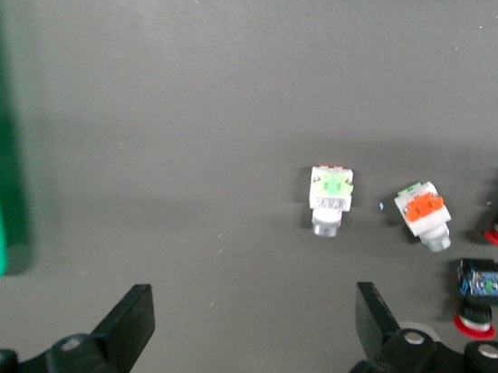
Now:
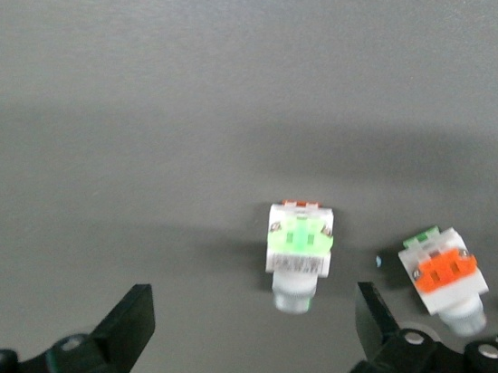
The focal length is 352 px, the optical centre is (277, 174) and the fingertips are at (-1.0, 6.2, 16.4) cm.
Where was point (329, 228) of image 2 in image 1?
[350, 180]
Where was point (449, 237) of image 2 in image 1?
[426, 187]
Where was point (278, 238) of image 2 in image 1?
[318, 186]
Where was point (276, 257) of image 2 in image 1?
[316, 199]
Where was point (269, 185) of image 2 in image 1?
[310, 155]
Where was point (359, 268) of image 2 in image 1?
[368, 210]
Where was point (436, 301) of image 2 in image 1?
[418, 227]
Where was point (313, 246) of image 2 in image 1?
[340, 191]
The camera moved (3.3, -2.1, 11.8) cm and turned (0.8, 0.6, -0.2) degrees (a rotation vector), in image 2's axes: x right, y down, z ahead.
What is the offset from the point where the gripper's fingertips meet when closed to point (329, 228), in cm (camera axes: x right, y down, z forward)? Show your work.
Same point in image 1: (350, 180)
Lens distortion: small
With the camera's turn undone = (350, 180) rotated by (-0.8, -0.6, 0.2) degrees = (346, 185)
Disparity in y = 185 − 228 = -43 px
Pixels from centre = 185 − 174 = 11 px
Depth = (focal length × move down − pixels from centre × move ahead) ÷ disparity = (352 × (-2.1) − 11 × 11.8) ÷ (-43) = (-739.2 − 129.8) ÷ (-43) = -869 ÷ (-43) = 20.2 cm
Right of the camera = (x − centre x) × depth ÷ focal length = (329 − 277) × 20.2 ÷ 352 = 3.0 cm
Down from the camera = (y − centre y) × depth ÷ focal length = (228 − 174) × 20.2 ÷ 352 = 3.1 cm
Offset = (right, down, depth) − fingertips = (3.0, 3.1, 20.2) − (-1.0, 6.2, 16.4) = (4.0, -3.1, 3.8) cm
Between the fingers? no
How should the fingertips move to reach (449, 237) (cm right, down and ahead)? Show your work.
Same point in image 1: (426, 187)
Lens distortion: small
With the camera's turn undone = (426, 187) rotated by (-0.8, -0.6, 0.2) degrees = (422, 192)
Disparity in y = 192 − 237 = -45 px
Pixels from centre = 192 − 174 = 18 px
Depth = (focal length × move down − pixels from centre × move ahead) ÷ disparity = (352 × (-2.1) − 18 × 11.8) ÷ (-45) = (-739.2 − 212.4) ÷ (-45) = -951.6 ÷ (-45) = 21.1 cm
Right of the camera = (x − centre x) × depth ÷ focal length = (449 − 277) × 21.1 ÷ 352 = 10.3 cm
Down from the camera = (y − centre y) × depth ÷ focal length = (237 − 174) × 21.1 ÷ 352 = 3.8 cm
Offset = (right, down, depth) − fingertips = (10.3, 3.8, 21.1) − (-1.0, 6.2, 16.4) = (11.3, -2.4, 4.7) cm
Between the fingers? no
